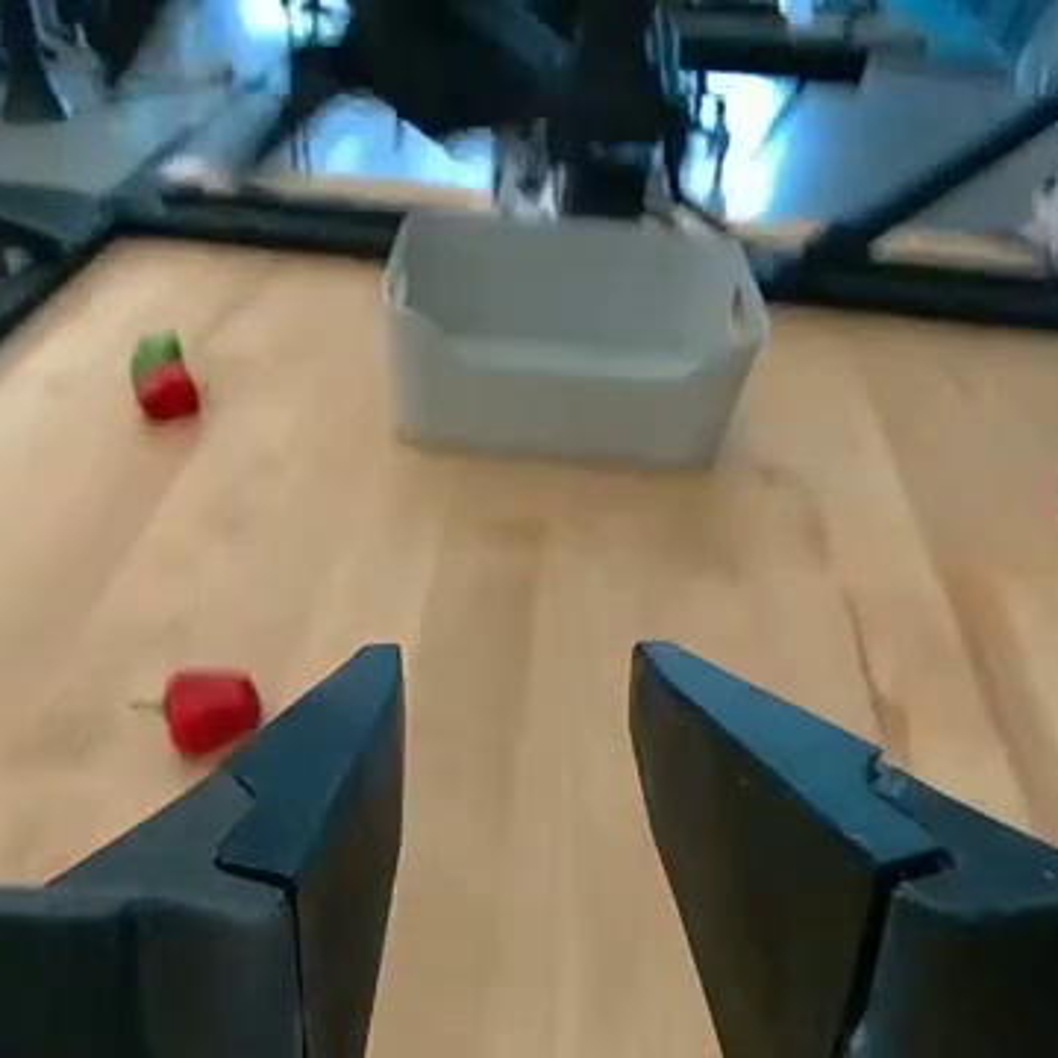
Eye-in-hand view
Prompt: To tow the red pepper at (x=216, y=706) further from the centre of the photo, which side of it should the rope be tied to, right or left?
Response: left

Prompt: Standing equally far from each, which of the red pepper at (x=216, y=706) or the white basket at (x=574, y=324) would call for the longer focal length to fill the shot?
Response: the red pepper

